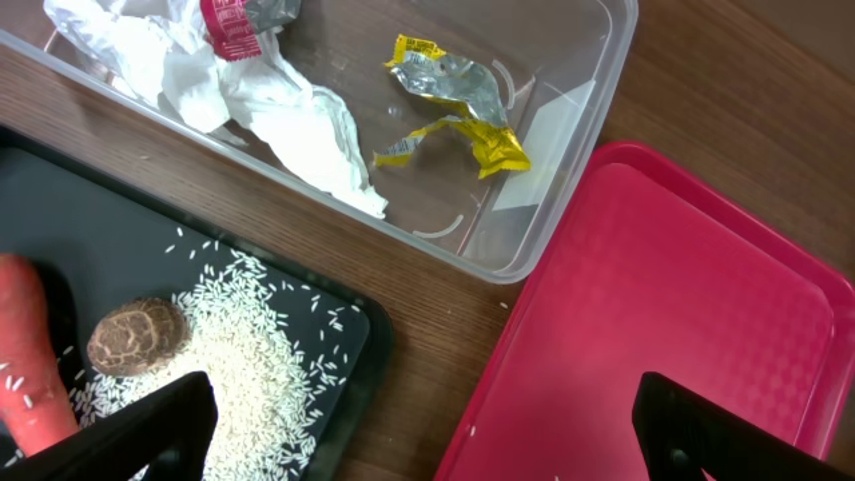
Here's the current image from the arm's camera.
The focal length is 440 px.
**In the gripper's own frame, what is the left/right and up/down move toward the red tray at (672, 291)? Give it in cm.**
right by 19.6 cm; down by 11.5 cm

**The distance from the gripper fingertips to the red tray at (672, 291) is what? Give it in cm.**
approximately 31.8 cm

